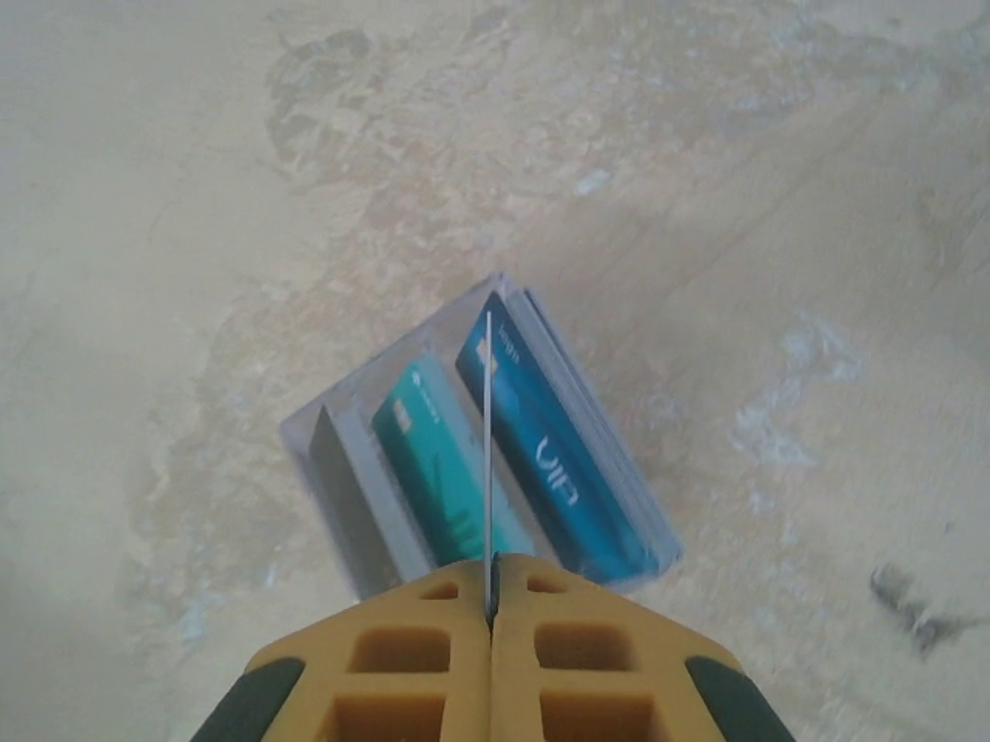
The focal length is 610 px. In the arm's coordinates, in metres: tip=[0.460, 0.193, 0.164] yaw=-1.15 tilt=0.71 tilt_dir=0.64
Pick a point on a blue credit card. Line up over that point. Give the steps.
Blue credit card: pixel (596, 541)
Where the gripper would land: (556, 546)
Error right in the picture ≈ 0.012 m
Error up in the picture ≈ 0.001 m
Picture right, in the arm's axes = (cos(yaw), sin(yaw)) = (cos(-1.15), sin(-1.15)) = (0.408, -0.913)
Picture up, in the arm's axes = (-sin(yaw), cos(yaw)) = (0.913, 0.408)
Move = error right × picture right + error up × picture up = 0.012 × (0.408, -0.913) + 0.001 × (0.913, 0.408) = (0.006, -0.011) m
Goal = tip + move = (0.460, 0.193) + (0.006, -0.011) = (0.466, 0.182) m
Distance to move = √(0.006² + (-0.011)²) = 0.013 m
Already lined up (within 0.02 m)? 0.013 < 0.02, so yes
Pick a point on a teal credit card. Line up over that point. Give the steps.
Teal credit card: pixel (435, 455)
Where the gripper would land: (556, 546)
Error right in the picture ≈ -0.040 m
Error up in the picture ≈ 0.028 m
Picture right, in the arm's axes = (cos(yaw), sin(yaw)) = (cos(-1.15), sin(-1.15)) = (0.408, -0.913)
Picture up, in the arm's axes = (-sin(yaw), cos(yaw)) = (0.913, 0.408)
Move = error right × picture right + error up × picture up = -0.040 × (0.408, -0.913) + 0.028 × (0.913, 0.408) = (0.009, 0.048) m
Goal = tip + move = (0.460, 0.193) + (0.009, 0.048) = (0.469, 0.241) m
Distance to move = √(0.009² + 0.048²) = 0.049 m
Already lined up (within 0.02 m)? 0.049 ≥ 0.02, so no
